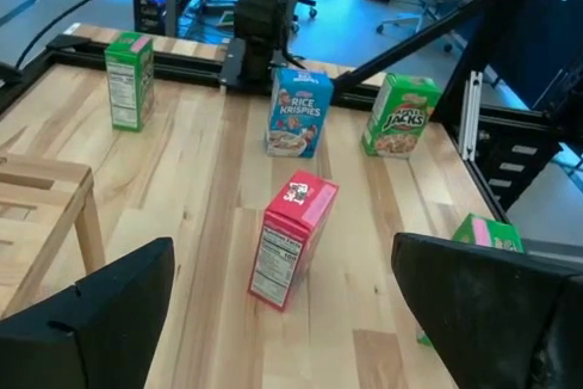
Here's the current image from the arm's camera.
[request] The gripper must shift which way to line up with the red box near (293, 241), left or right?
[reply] Relative to the end effector, the red box near (293, 241) falls on the right.
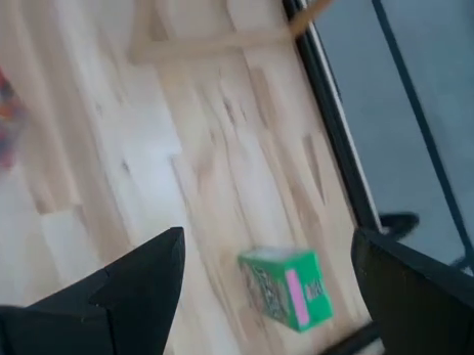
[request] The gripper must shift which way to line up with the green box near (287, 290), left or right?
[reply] Relative to the end effector, the green box near (287, 290) falls on the right.
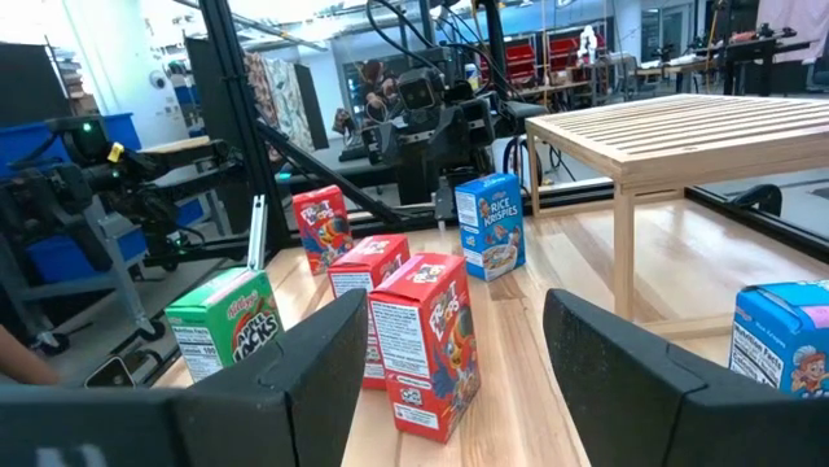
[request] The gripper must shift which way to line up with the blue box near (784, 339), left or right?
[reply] Relative to the end effector, the blue box near (784, 339) falls on the right.
